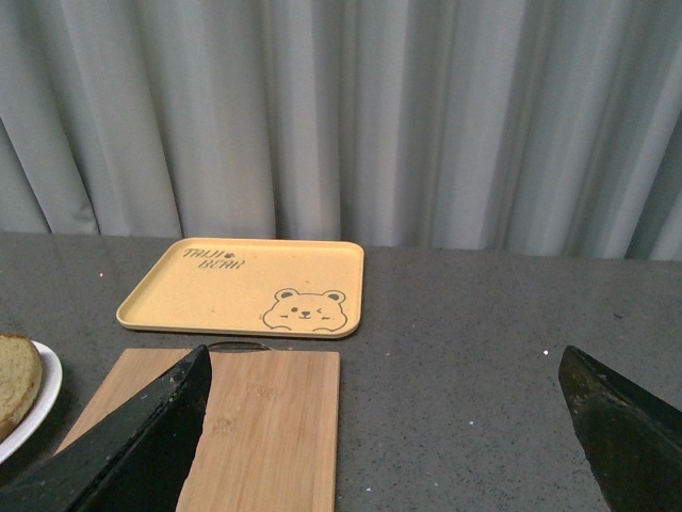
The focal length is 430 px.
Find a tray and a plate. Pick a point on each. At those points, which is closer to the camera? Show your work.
Tray: pixel (296, 288), depth ~ 60.1 cm
Plate: pixel (50, 384), depth ~ 40.6 cm
Compare the depths: 40.6 < 60.1
Answer: plate
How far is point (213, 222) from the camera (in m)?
0.718
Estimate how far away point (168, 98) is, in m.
0.632
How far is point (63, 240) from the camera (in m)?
0.740
